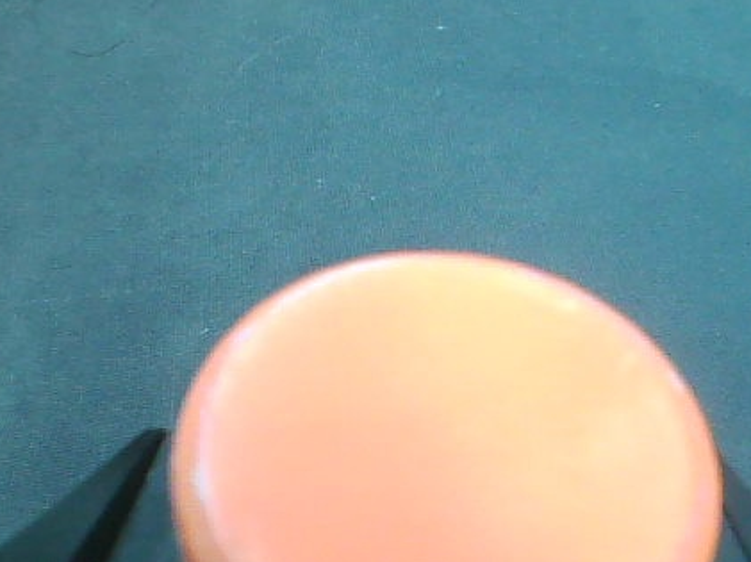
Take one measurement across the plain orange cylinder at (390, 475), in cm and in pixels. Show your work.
Actual span ≈ 4.8 cm
Edges: (170, 475), (721, 475)
Span in pixels = 721 - 170 = 551 px
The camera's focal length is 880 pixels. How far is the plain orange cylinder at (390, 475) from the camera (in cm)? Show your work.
Depth = focal length * actual span / span in pixels = 880 * 4.8 / 551 = 7.7 cm
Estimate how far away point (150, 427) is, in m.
0.476
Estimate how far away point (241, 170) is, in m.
0.601
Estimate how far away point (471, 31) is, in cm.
68.3
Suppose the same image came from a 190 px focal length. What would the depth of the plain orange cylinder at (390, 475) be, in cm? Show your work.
Depth = focal length * actual span / span in pixels = 190 * 4.8 / 551 = 1.7 cm
